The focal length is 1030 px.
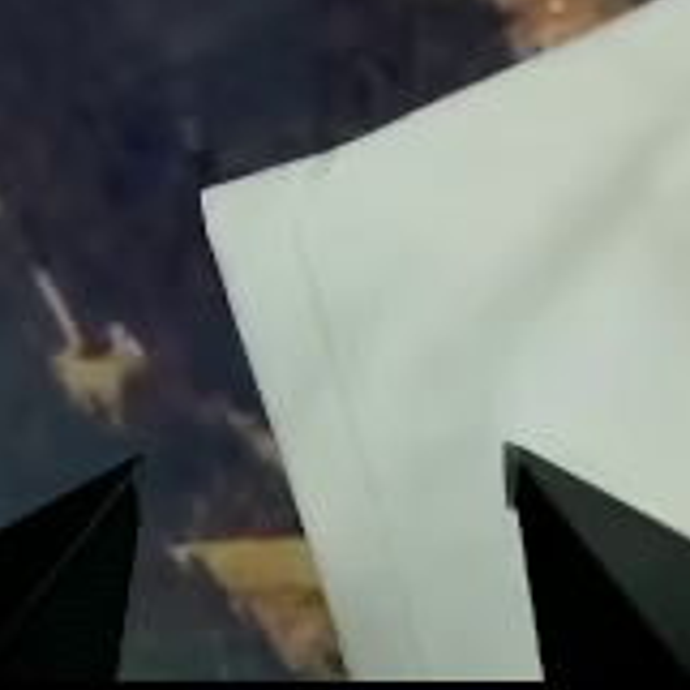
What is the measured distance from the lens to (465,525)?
28.7 cm

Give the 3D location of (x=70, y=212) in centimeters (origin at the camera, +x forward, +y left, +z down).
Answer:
(26.7, 7.2, -3.5)

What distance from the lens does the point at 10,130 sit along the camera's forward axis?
26.1 centimetres

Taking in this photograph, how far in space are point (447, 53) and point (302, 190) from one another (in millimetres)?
49

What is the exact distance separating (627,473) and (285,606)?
10.6 cm

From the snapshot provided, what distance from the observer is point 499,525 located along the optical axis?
28.6 centimetres

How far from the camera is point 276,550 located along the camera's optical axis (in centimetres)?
29.7

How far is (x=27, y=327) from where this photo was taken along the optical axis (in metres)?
0.28

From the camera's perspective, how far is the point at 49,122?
25.9 centimetres

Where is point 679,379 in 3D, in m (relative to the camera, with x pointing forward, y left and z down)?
(0.266, -0.085, 0.009)

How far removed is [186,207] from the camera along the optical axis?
10.40 inches

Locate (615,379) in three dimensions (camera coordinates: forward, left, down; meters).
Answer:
(0.268, -0.069, 0.009)

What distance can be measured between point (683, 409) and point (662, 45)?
91mm

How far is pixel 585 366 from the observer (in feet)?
0.88

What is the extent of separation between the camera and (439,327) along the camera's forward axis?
26.7cm

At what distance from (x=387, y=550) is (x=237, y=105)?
0.426ft

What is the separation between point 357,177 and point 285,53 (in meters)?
0.04
